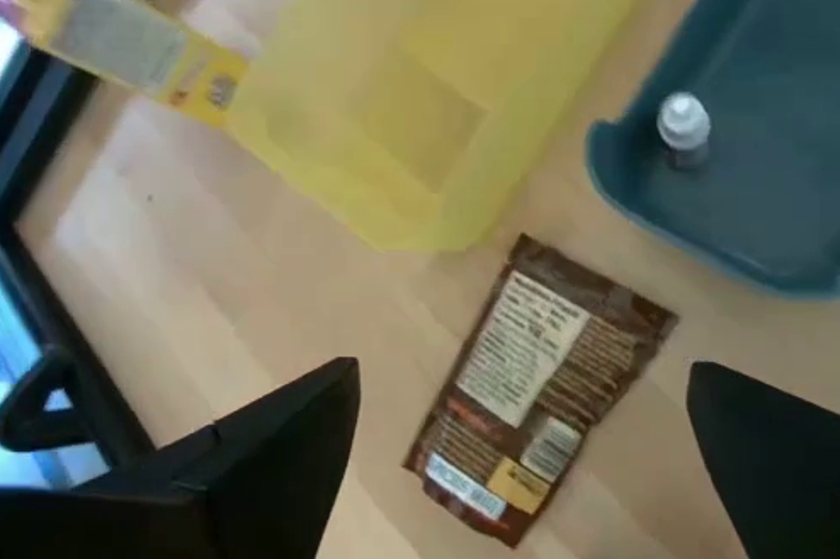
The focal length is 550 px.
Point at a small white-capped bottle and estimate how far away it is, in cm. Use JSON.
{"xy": [682, 121], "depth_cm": 19.7}
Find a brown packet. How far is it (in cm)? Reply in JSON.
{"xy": [536, 393], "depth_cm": 24.7}
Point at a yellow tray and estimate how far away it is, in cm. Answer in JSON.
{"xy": [431, 94], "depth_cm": 29.1}
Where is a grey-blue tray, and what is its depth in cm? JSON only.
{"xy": [806, 163], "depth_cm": 21.6}
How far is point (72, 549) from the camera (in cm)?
4.1
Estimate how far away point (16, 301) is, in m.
0.40
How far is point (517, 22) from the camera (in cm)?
27.4
